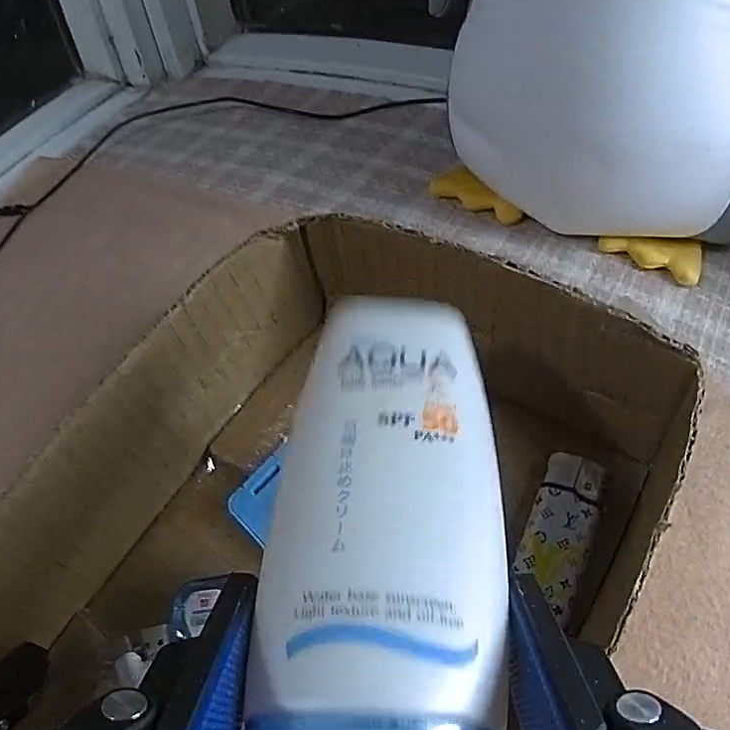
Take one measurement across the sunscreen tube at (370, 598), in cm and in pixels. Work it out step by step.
Real span ≈ 4.5 cm
Edges: (256, 592), (508, 607)
Apparent span = sqrt((508 - 256)^2 + (607 - 592)^2) = 252 px
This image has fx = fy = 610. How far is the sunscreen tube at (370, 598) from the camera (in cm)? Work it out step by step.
Depth = focal length * real span / apparent span = 610 * 4.5 / 252 = 10.9 cm
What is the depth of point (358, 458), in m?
0.115
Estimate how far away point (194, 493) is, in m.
0.232
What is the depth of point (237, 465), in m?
0.233
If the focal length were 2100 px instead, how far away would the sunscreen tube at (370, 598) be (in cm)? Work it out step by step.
Depth = focal length * real span / apparent span = 2100 * 4.5 / 252 = 37.5 cm
